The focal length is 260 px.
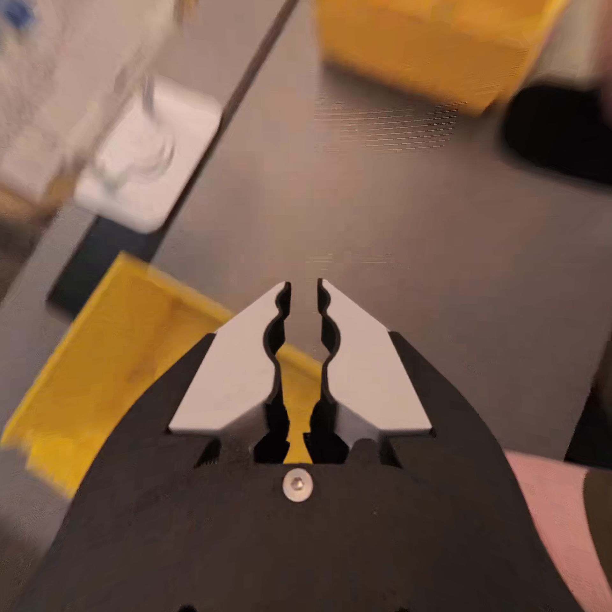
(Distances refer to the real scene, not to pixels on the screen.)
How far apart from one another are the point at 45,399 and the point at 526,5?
2.642 feet

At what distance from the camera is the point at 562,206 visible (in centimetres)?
33.4

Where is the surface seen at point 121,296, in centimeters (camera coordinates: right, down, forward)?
(-20.2, -1.0, 28.1)

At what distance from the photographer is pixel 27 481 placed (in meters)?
0.342

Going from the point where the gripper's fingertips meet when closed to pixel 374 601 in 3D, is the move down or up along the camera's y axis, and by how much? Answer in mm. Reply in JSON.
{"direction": "down", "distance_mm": 58}

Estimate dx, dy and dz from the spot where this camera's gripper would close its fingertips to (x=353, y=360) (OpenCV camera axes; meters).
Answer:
(0.016, 0.032, -0.070)

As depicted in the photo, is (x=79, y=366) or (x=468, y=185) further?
(x=468, y=185)

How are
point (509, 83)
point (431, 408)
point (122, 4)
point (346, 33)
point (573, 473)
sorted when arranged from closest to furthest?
point (431, 408), point (573, 473), point (122, 4), point (509, 83), point (346, 33)

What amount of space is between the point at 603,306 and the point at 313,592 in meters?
0.453

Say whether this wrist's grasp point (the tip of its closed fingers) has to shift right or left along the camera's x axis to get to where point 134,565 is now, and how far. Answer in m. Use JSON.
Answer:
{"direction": "left", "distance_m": 0.027}

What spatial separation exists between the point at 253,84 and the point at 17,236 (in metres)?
1.563

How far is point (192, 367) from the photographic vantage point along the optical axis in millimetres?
81

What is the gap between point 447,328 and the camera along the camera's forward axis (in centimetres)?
32.4

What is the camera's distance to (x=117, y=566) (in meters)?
0.041

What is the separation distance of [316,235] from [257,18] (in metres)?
0.399

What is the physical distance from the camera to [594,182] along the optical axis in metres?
0.330

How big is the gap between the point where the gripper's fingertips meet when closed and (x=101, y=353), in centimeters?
28.3

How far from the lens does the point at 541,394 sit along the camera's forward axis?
303 mm

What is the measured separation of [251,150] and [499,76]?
0.329 metres

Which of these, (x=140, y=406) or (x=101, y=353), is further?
(x=101, y=353)

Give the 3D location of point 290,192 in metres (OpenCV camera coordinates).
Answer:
(-0.022, -0.165, 0.371)

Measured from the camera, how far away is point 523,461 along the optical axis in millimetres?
241

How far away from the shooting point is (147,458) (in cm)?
5.8

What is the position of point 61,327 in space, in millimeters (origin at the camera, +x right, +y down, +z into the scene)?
(-351, 31, 369)

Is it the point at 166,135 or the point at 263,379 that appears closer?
the point at 263,379

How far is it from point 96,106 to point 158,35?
96 mm

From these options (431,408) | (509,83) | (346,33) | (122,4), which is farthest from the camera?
(346,33)
